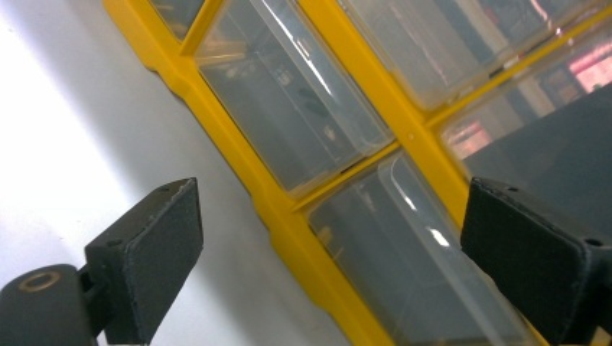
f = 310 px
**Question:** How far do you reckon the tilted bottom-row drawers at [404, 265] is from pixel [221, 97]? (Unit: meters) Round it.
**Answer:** About 0.15 m apart.

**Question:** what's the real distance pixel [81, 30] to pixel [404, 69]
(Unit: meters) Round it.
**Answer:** ~0.19 m

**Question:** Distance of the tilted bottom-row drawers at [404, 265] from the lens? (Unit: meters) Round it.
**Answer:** Close to 0.17 m.

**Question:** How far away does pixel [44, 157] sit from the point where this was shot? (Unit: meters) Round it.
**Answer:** Around 0.14 m.

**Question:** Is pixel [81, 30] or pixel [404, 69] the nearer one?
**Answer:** Looks like pixel [404, 69].

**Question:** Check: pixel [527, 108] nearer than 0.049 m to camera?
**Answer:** No

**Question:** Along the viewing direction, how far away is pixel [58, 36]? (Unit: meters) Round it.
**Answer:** Roughly 0.18 m from the viewpoint.

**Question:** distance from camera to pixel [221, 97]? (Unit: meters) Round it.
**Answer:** I'd estimate 0.20 m.

